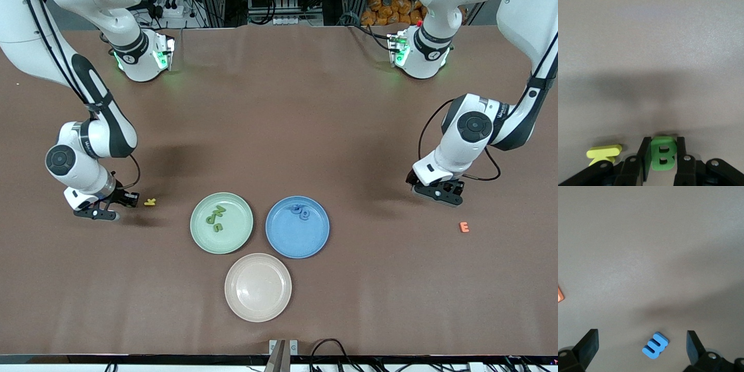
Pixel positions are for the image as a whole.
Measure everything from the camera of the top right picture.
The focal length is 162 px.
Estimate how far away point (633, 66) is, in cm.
15.6
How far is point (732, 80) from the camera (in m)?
0.16
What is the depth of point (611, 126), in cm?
16.5
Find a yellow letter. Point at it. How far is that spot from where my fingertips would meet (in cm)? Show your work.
Where the fingertips would meet: pixel (664, 145), depth ≈ 16.4 cm
Yellow letter: pixel (603, 152), depth ≈ 16.2 cm
Forward = object depth - fingertip depth = 16.2 - 16.4 = -0.2 cm
Right of the fingertips ≈ -6.1 cm
Down from the fingertips ≈ 0.7 cm
Straight-line distance = √(forward² + right² + down²) = √((-0.2)² + (-6.1)² + 0.7²) = 6.1 cm
